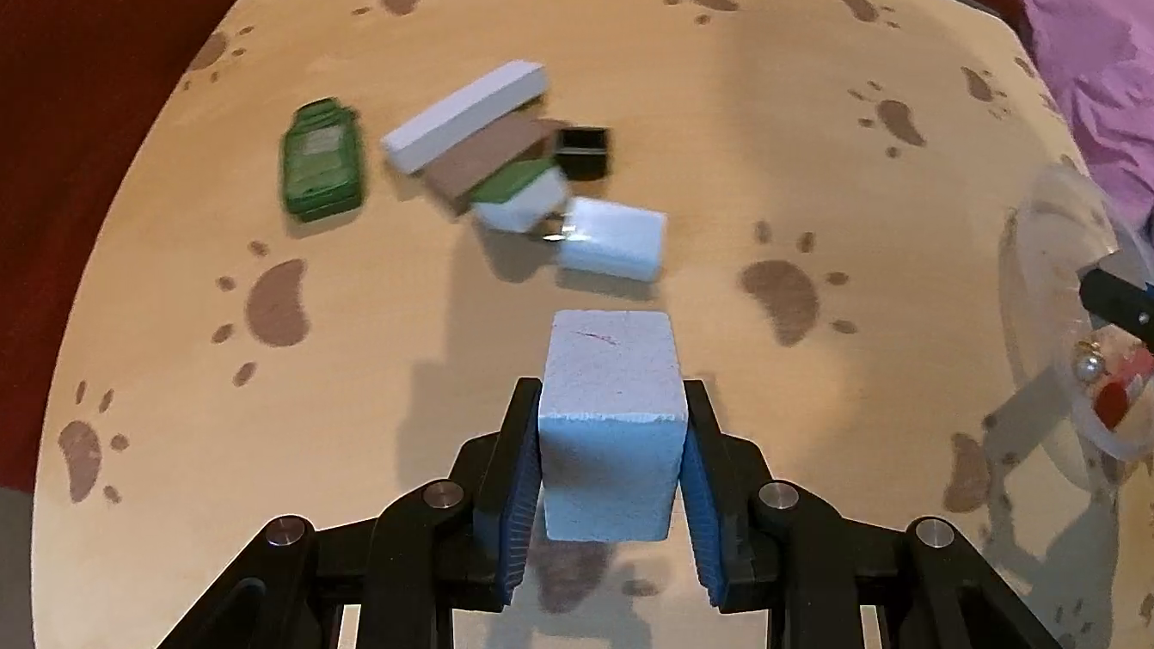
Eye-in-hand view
Between the green case at column 322, row 161 and the brown slab at column 486, row 161, what's the distance?
Answer: My estimate is 8.3 centimetres.
Can you tell whether the small black box is broader than 1.2 centimetres? Answer yes or no.
Answer: Yes.
Figure out whether the pale blue-white block at column 610, row 414 or the green-topped white block at column 520, row 195 is nearer the camera.
Answer: The pale blue-white block, by the look of it.
how wide the pale blue-white block at column 610, row 414 is?
Answer: 2.9 centimetres
Between the white charger and the paw-print table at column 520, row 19, what's closest to the camera?
Answer: The white charger.
